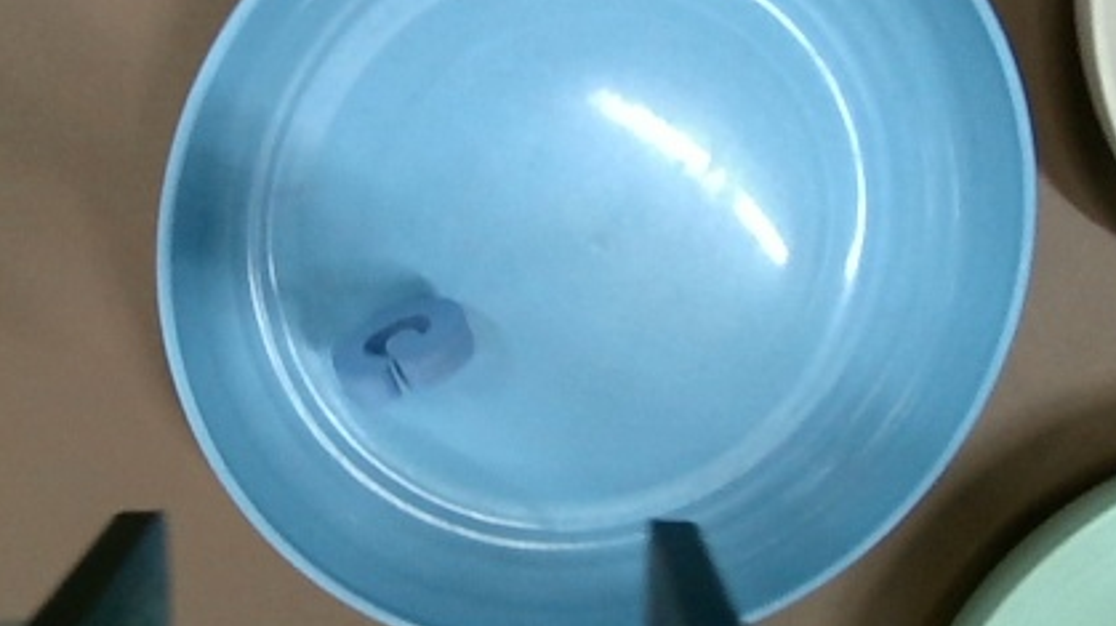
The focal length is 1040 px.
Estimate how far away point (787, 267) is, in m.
0.26
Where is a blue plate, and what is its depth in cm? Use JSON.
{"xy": [603, 182], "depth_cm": 24.7}
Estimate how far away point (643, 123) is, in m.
0.24
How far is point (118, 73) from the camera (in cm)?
22.8
